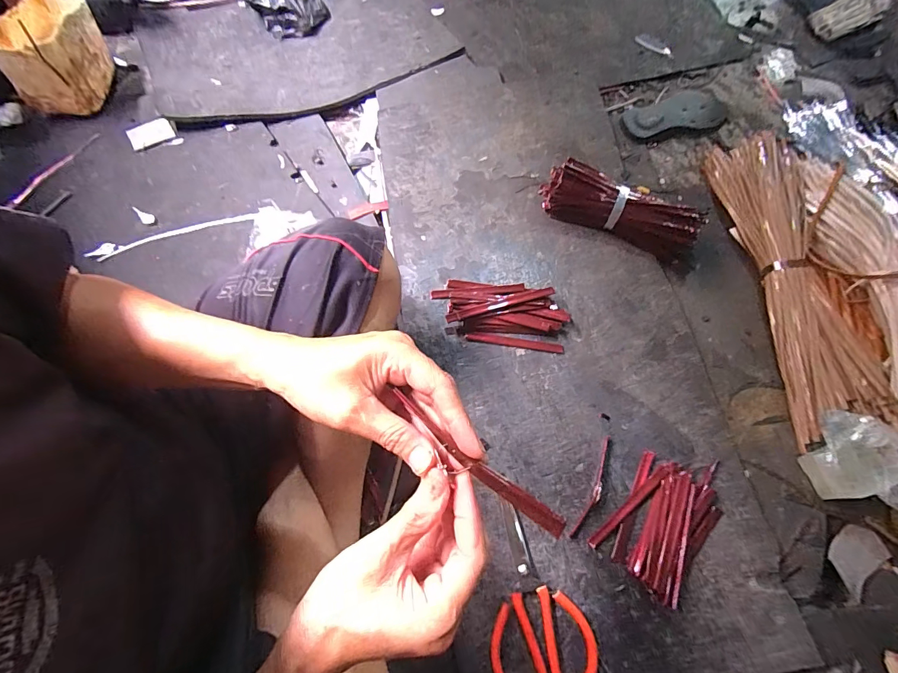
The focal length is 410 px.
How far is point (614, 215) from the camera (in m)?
0.642
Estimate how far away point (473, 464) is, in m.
0.253
